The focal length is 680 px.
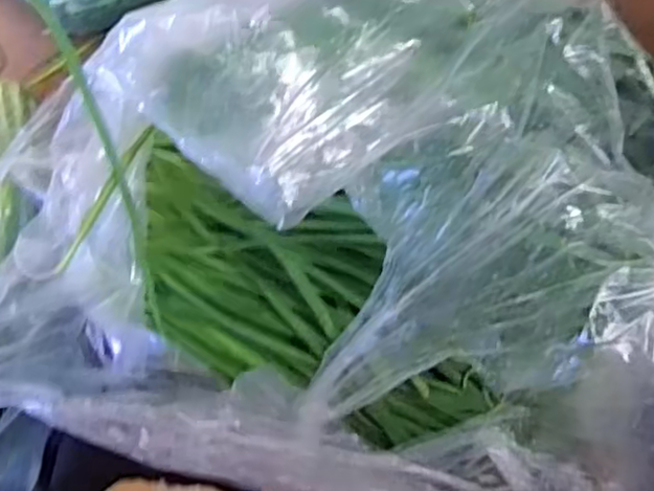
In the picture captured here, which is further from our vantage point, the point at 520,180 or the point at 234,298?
the point at 234,298

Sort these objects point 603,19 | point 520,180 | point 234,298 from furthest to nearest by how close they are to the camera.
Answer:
point 234,298 > point 603,19 > point 520,180

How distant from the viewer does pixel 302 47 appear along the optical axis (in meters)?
0.401

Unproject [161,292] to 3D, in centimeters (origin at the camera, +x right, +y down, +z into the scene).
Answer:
(-12.7, 3.4, 54.1)

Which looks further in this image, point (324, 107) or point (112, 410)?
point (112, 410)

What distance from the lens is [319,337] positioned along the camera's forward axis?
47.7cm

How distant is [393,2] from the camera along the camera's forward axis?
411 mm

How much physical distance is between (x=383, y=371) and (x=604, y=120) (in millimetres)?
216

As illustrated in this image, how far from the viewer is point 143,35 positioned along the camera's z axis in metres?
0.434

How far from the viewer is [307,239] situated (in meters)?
0.478

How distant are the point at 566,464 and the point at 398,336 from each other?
14.1cm

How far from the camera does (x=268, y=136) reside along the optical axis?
391 mm

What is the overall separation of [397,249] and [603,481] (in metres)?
0.199

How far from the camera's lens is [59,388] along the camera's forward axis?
46.2cm

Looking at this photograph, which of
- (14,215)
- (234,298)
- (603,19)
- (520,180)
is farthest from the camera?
(14,215)

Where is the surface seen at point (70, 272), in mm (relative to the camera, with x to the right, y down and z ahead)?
(-191, 18, 525)

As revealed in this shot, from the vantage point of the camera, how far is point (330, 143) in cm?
38.6

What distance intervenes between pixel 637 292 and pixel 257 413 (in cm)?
24.7

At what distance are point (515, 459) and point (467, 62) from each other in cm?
25.3

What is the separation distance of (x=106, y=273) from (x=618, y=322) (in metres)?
0.370

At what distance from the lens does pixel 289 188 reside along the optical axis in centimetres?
37.5

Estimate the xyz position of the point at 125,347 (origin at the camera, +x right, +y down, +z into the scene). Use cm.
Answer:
(-14.8, 7.3, 52.2)
